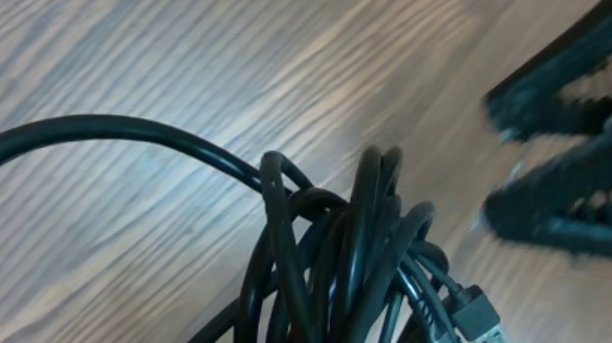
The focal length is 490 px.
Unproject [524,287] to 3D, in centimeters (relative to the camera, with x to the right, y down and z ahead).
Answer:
(16.2, 8.5, 34.3)

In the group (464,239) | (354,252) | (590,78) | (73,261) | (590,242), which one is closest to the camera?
(354,252)

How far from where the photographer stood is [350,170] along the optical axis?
330 millimetres

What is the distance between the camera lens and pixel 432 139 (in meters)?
0.346

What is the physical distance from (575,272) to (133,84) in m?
0.341

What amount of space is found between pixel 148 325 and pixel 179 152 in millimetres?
106

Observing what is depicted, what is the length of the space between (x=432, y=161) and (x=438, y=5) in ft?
0.391

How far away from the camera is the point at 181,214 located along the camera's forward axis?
0.303 m

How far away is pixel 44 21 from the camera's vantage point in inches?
12.03

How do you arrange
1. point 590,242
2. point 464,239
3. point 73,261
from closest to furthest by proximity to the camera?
point 590,242
point 73,261
point 464,239

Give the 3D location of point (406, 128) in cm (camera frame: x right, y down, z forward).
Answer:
(7.2, -3.0, 34.3)

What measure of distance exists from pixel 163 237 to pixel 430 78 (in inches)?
8.46

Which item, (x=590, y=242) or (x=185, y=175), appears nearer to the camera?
(x=590, y=242)

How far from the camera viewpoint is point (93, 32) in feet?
1.018

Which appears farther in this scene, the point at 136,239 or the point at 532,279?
the point at 532,279

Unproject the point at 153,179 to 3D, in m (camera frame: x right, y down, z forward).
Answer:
(-0.093, 0.006, 0.303)

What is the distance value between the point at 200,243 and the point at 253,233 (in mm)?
33

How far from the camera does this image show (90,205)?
0.293 meters

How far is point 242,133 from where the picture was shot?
0.319m

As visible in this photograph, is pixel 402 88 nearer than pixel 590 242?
No

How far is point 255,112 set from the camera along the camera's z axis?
32.3cm

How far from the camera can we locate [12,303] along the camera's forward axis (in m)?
0.276

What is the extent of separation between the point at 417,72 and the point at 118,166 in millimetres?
211
